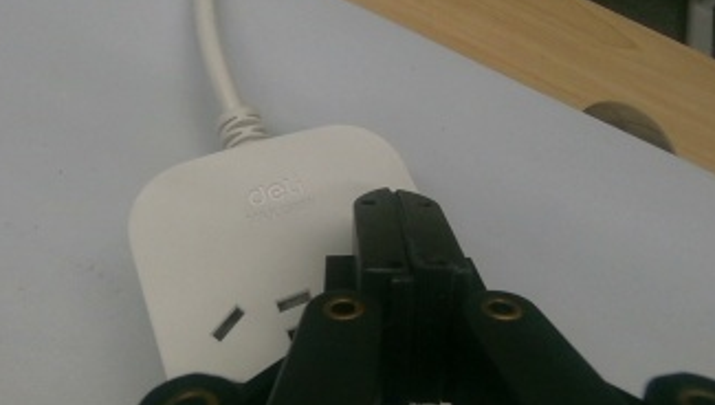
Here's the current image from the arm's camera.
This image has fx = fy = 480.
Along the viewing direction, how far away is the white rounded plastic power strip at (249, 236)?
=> 0.108 meters
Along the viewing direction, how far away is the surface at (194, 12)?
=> 0.167 meters
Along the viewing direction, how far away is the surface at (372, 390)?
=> 0.057 meters
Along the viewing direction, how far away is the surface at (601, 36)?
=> 0.250 meters
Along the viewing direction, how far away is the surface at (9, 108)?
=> 0.137 meters
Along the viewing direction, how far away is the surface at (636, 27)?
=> 0.261 meters
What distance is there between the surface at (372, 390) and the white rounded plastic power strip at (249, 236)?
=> 0.059 meters
